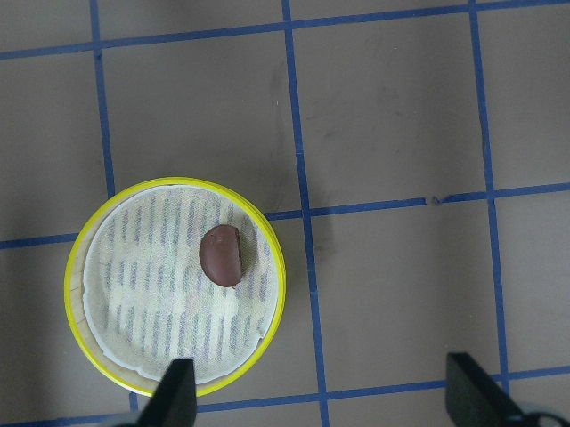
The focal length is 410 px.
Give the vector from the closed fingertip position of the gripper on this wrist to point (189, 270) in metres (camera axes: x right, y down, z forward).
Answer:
(-0.120, 0.005, 0.285)

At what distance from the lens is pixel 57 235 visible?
1.726 feet

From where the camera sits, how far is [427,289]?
0.532 m

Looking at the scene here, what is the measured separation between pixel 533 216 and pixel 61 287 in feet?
2.018

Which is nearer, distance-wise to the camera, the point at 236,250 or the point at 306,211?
the point at 236,250

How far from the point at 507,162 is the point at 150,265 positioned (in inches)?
17.86

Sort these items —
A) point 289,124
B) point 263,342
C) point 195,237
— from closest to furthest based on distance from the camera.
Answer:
1. point 263,342
2. point 195,237
3. point 289,124

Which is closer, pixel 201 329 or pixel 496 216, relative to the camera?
pixel 201 329

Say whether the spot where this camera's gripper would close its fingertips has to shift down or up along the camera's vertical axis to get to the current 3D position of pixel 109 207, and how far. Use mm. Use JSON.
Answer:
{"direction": "up", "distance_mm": 63}

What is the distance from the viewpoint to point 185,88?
1.714 ft

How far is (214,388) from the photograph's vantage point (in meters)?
0.419

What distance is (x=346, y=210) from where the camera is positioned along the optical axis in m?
0.529

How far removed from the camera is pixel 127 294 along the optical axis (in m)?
0.442

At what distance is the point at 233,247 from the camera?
42.4 cm

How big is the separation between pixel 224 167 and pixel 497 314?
40.1 centimetres

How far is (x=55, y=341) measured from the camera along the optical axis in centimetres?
52.9

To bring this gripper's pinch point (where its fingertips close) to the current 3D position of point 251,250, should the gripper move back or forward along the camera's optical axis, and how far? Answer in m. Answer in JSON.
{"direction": "forward", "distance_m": 0.284}

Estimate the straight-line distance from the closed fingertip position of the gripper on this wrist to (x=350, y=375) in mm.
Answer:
411

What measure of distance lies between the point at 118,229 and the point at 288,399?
1.000ft

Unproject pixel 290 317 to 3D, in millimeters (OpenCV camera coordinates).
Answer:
(1, 137, 531)

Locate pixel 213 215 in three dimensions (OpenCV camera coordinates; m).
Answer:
(-0.083, 0.005, 0.442)

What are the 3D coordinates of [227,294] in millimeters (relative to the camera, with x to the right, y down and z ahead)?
(-68, 91, 445)

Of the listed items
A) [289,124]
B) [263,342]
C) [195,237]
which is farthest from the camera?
[289,124]

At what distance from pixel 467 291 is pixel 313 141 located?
0.278 metres

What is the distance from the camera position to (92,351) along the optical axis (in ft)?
1.374

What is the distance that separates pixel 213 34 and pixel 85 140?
21.1 cm

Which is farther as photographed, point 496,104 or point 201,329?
point 496,104
